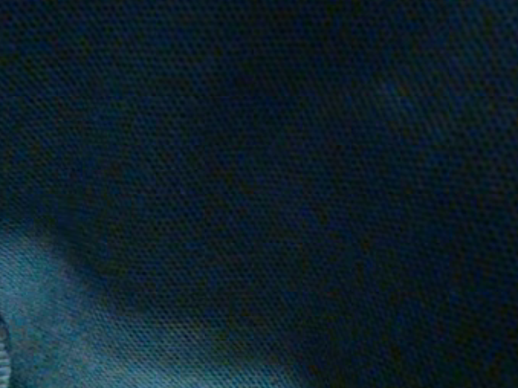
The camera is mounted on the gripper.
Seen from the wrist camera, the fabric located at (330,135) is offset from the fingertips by 13 millimetres right.
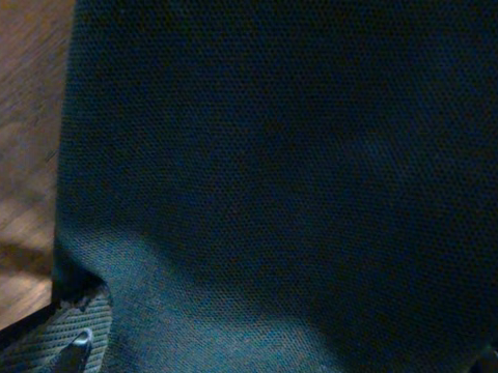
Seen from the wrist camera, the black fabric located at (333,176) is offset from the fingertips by 14 millimetres right.
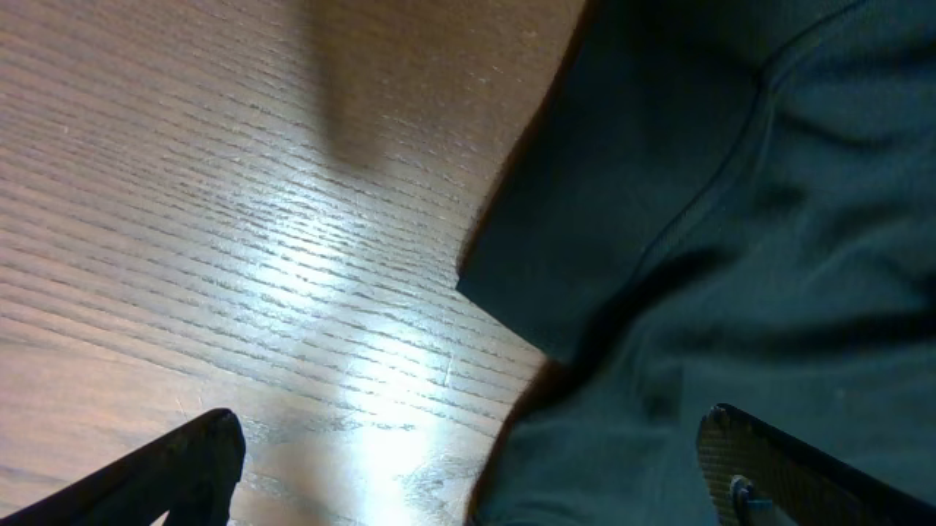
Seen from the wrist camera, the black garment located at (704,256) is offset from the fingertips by 94 millimetres right.
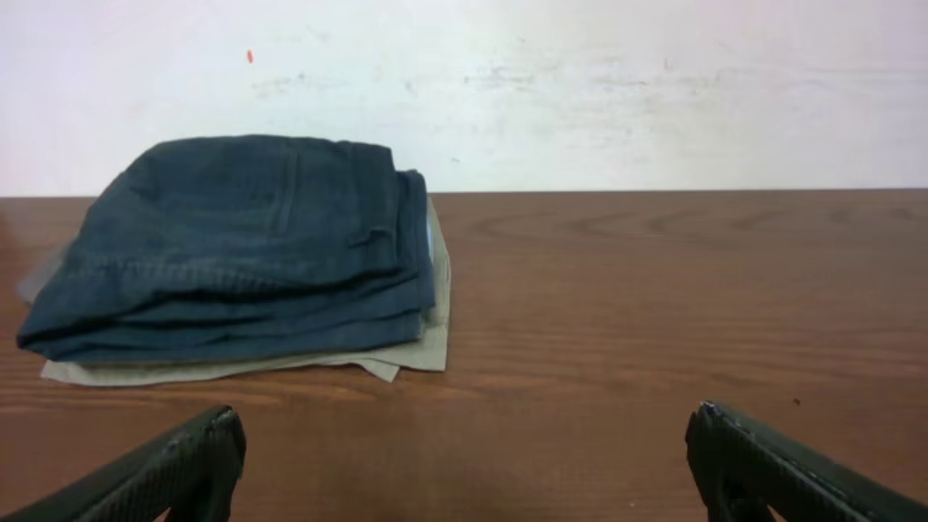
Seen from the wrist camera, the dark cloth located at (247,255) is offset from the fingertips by 154 millimetres left.
